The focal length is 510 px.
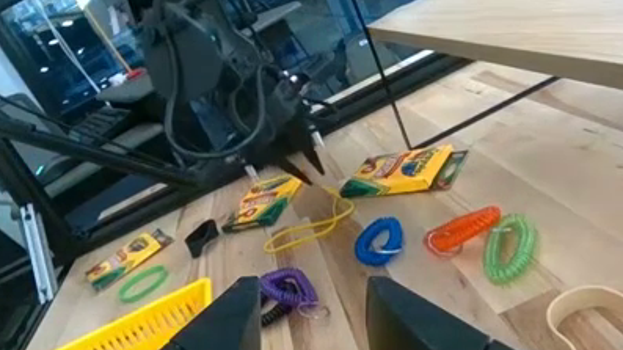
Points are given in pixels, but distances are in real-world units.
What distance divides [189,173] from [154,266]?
0.704 ft

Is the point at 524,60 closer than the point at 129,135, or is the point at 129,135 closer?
the point at 524,60

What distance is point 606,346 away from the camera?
0.856 feet

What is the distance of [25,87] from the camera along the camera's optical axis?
335.1 cm

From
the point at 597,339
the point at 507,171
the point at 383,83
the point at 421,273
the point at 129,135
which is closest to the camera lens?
the point at 597,339

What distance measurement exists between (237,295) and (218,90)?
373mm

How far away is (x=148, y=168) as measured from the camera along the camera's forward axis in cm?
76.3

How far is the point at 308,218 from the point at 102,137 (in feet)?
2.76

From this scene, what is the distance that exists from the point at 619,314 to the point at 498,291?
69 millimetres

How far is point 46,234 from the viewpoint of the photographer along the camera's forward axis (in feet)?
2.41

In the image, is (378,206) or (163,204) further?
(163,204)

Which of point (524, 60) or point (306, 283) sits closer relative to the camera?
point (524, 60)

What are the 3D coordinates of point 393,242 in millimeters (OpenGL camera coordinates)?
(66, -56, -416)

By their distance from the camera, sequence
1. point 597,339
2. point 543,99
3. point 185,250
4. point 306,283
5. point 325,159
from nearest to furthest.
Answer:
point 597,339 < point 306,283 < point 543,99 < point 185,250 < point 325,159

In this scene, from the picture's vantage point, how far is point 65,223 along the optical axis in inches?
29.34

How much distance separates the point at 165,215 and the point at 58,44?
306.8cm

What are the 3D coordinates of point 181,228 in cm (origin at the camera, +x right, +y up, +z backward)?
(-17.6, -7.2, -67.0)

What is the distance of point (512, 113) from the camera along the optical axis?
0.55 metres

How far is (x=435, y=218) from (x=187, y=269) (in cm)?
27.9

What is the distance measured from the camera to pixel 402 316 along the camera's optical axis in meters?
0.08

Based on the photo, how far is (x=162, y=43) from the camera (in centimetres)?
39.9

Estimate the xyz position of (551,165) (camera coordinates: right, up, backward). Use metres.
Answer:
(0.196, 0.007, -0.430)

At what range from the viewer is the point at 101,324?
1.715ft
